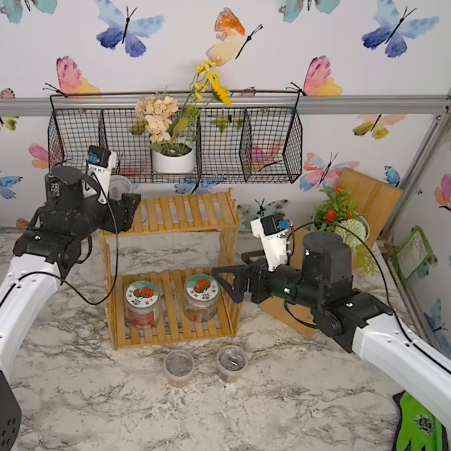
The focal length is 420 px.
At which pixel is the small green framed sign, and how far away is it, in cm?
(410, 257), 115.1 cm
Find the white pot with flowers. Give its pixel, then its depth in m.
(168, 126), 0.844 m
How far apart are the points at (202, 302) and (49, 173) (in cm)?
47.0
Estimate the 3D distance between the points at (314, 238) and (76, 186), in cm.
37.0
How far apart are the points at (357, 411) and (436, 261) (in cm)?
44.9
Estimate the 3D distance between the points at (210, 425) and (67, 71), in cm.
82.6
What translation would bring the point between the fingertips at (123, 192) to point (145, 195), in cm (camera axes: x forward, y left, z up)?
0.0, -4.4, -0.7
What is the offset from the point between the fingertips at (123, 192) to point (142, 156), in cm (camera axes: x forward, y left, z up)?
10.7, -3.1, 10.0
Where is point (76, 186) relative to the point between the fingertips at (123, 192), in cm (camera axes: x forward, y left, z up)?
-19.9, 5.0, -2.7
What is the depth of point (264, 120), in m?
0.96
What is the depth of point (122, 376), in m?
0.95
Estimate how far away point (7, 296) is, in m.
0.53
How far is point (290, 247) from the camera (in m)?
0.69
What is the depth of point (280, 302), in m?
0.72
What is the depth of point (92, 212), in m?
0.70
